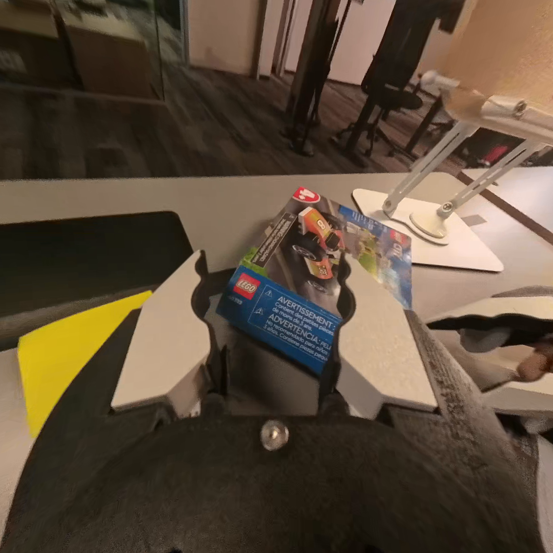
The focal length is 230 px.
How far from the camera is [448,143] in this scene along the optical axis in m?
0.27

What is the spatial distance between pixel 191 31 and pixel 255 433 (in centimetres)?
400.1

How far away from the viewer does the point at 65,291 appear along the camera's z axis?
0.17 metres

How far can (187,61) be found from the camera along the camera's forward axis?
9.079ft

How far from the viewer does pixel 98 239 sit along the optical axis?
0.20 meters

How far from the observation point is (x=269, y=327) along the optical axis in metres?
0.16

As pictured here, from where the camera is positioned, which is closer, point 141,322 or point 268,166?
point 141,322

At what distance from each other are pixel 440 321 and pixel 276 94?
3.75 meters

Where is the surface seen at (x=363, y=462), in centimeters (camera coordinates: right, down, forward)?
(1.7, 3.7, 4.6)

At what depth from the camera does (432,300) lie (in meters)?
0.27

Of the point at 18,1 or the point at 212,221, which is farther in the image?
the point at 18,1

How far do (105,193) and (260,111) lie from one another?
2799 millimetres

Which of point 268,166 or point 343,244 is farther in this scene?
point 268,166

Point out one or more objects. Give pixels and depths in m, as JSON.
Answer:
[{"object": "grey table", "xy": [149, 197], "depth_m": 0.254}, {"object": "blue toy box", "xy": [299, 299], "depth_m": 0.163}, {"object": "yellow note", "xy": [75, 344], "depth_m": 0.150}]

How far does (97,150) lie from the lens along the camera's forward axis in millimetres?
1367

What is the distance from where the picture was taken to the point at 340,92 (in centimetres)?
408.3

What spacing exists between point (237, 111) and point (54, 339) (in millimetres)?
2773

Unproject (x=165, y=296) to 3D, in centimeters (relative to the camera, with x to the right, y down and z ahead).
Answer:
(-4.5, 0.8, 9.5)
